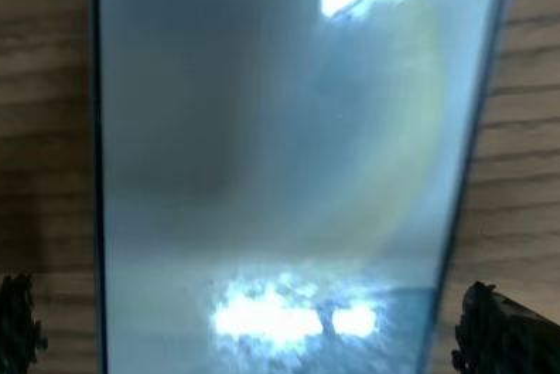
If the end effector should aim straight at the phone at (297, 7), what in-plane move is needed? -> right by 9 millimetres, up by 58 millimetres
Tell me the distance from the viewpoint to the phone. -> 88 millimetres
